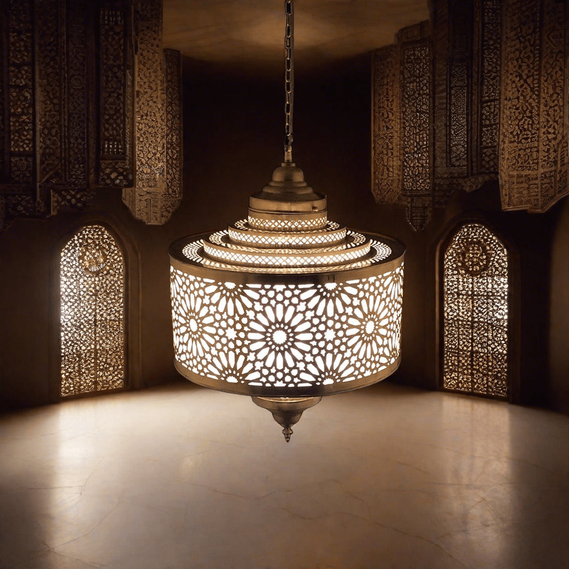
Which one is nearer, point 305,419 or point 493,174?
point 493,174

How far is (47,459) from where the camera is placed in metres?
6.30

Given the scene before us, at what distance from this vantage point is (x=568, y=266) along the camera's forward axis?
6.86 metres

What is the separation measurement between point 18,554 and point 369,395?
3.28m

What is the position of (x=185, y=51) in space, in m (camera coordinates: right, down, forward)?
(-0.70, -1.65, 6.61)

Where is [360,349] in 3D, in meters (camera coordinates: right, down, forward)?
(0.23, 0.19, 2.79)

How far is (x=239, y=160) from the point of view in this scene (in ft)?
25.2

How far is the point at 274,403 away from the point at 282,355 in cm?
19

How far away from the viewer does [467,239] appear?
7266 mm

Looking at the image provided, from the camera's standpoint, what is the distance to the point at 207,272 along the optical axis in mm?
2785

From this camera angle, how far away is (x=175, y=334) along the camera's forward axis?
3.01 meters

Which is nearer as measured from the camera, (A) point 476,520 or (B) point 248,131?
(A) point 476,520

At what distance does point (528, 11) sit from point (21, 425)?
14.8 ft

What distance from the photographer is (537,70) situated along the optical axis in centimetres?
524

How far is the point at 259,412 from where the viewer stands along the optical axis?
7098 mm

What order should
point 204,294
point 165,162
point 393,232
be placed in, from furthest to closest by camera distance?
1. point 393,232
2. point 165,162
3. point 204,294

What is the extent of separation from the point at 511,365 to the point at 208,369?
4.90 metres

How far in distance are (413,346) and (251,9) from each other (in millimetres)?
3351

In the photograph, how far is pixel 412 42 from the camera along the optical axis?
650 centimetres

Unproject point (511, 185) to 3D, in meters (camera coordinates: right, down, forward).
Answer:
(1.31, -0.57, 5.35)

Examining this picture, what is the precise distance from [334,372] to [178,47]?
434 cm

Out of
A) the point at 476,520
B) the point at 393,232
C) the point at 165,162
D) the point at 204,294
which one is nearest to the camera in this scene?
the point at 204,294
